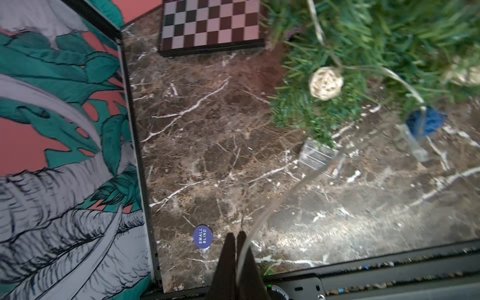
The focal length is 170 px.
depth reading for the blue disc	0.39 metres
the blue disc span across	0.05 metres
